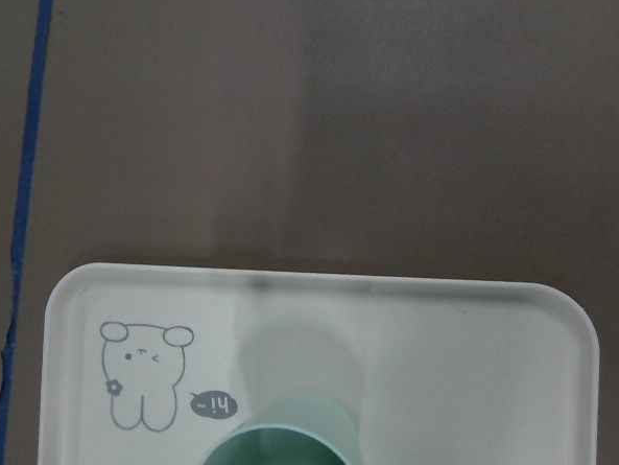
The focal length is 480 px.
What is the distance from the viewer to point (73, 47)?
30.6 centimetres

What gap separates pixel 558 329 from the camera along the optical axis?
10.28 inches

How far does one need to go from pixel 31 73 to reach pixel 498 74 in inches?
11.42

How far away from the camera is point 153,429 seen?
28.9cm

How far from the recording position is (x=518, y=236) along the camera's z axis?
0.269 metres

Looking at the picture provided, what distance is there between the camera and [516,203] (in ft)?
0.884

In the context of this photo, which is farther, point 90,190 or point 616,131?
point 90,190

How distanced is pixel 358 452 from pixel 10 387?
223 mm

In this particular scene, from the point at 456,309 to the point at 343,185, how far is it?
9.4cm

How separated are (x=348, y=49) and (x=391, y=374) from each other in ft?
0.622

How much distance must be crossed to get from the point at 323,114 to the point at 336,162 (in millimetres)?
30

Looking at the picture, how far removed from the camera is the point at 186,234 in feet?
0.962

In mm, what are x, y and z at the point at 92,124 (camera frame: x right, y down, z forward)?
(-138, -68, 303)

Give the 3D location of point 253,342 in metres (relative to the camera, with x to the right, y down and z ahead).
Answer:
(-0.033, 0.064, 0.283)

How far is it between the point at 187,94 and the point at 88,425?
213 mm

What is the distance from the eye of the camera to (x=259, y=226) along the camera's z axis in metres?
0.288

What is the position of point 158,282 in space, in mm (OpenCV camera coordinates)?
(-91, 30, 290)

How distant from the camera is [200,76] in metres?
0.295

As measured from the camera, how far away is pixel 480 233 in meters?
0.272

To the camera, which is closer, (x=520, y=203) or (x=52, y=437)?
(x=520, y=203)

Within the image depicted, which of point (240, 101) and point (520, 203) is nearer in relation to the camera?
point (520, 203)
